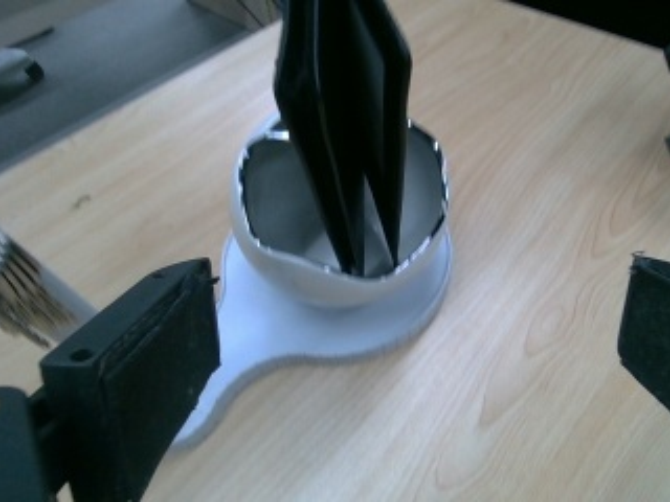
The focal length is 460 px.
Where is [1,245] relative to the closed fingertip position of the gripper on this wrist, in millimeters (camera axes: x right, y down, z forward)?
(-119, -9, 32)

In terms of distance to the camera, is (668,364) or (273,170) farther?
(273,170)

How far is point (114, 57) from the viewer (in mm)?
1680

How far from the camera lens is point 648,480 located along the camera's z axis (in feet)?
0.760

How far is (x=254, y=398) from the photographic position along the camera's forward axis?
29.0cm

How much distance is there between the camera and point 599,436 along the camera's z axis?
24.8cm

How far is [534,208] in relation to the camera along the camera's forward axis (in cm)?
35.2

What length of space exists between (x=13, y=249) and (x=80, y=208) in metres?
0.295

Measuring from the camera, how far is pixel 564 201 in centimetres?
35.3

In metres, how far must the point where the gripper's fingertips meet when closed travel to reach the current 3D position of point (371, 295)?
0.148

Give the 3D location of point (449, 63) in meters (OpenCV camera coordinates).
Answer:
(0.124, -0.203, 0.482)

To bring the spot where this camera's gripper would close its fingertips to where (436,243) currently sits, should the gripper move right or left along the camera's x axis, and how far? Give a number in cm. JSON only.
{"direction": "right", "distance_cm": 4.2}

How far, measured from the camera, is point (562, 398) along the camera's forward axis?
0.865ft

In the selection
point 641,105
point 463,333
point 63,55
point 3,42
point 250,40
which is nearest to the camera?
point 463,333

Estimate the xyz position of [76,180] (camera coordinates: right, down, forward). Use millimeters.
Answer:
(-237, -65, 435)

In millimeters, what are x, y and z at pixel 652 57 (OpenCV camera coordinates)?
(334, -204, 451)

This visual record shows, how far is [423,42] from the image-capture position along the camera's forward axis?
0.511 metres

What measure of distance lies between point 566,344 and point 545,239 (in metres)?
0.086

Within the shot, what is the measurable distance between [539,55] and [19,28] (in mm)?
1262

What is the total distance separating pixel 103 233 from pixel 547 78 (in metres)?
0.445

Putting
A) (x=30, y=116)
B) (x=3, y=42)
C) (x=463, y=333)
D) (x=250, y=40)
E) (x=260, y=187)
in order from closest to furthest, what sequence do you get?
(x=260, y=187)
(x=463, y=333)
(x=250, y=40)
(x=3, y=42)
(x=30, y=116)

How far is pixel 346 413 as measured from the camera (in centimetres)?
27.7

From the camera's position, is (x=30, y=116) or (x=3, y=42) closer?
(x=3, y=42)

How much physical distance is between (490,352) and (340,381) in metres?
0.099

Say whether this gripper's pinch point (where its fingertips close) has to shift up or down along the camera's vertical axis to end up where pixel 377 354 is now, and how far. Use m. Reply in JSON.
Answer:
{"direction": "down", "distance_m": 0.060}

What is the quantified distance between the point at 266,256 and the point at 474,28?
1.403ft
